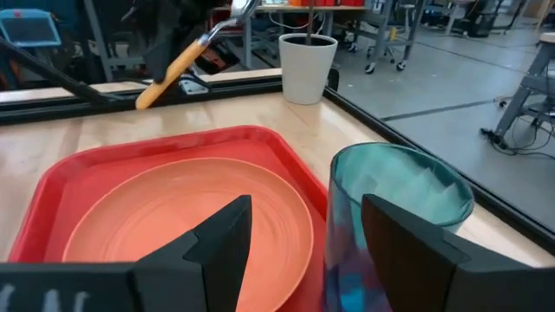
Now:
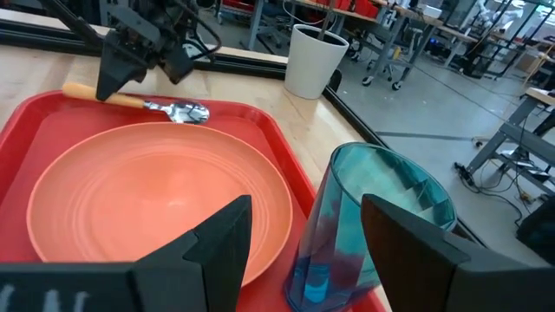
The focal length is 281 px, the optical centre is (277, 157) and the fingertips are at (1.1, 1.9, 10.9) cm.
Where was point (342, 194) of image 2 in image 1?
[347, 203]
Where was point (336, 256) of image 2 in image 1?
[364, 265]
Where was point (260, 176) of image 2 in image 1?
[275, 195]
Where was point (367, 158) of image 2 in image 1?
[369, 156]
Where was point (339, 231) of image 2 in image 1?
[357, 238]
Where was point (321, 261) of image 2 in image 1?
[345, 272]
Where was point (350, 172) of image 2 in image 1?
[356, 174]
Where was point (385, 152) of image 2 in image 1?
[387, 147]
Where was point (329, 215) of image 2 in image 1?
[341, 223]
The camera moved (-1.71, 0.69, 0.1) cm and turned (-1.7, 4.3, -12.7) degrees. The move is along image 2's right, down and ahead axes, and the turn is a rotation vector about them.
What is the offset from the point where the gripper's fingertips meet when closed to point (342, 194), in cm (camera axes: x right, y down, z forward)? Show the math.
Same point in image 1: (347, 203)
Lens distortion: small
With the camera's turn undone = (347, 203) rotated by (1.7, -4.3, 12.7) degrees = (314, 206)
Disparity in x = 314 − 342 = -28 px
Pixels from centre = 314 − 277 = 37 px
Depth = (focal length × move right − pixels from centre × move ahead) ÷ disparity = (281 × (-1.71) − 37 × 0.1) ÷ (-28) = (-480.51 − 3.7) ÷ (-28) = -484.21 ÷ (-28) = 17.3 cm
Right of the camera = (x − centre x) × depth ÷ focal length = (342 − 277) × 17.3 ÷ 281 = 4.0 cm
Down from the camera = (y − centre y) × depth ÷ focal length = (194 − 157) × 17.3 ÷ 281 = 2.3 cm
Offset = (right, down, depth) − fingertips = (4.0, 2.3, 17.3) − (1.1, 1.9, 10.9) = (2.9, 0.4, 6.4) cm
If I closed now, would that point be between the fingertips? no
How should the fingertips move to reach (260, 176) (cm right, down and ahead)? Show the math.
Same point in image 1: (275, 195)
Lens distortion: small
With the camera's turn undone = (275, 195) rotated by (1.7, -4.3, 12.7) degrees = (247, 183)
Disparity in x = 247 − 260 = -13 px
Pixels from centre = 247 − 277 = -30 px
Depth = (focal length × move right − pixels from centre × move ahead) ÷ disparity = (281 × (-1.71) − (-30) × 0.1) ÷ (-13) = (-480.51 − (-3)) ÷ (-13) = -477.51 ÷ (-13) = 36.7 cm
Right of the camera = (x − centre x) × depth ÷ focal length = (260 − 277) × 36.7 ÷ 281 = -2.2 cm
Down from the camera = (y − centre y) × depth ÷ focal length = (176 − 157) × 36.7 ÷ 281 = 2.5 cm
Offset = (right, down, depth) − fingertips = (-2.2, 2.5, 36.7) − (1.1, 1.9, 10.9) = (-3.3, 0.6, 25.8) cm
If I closed now, would that point be between the fingertips? no
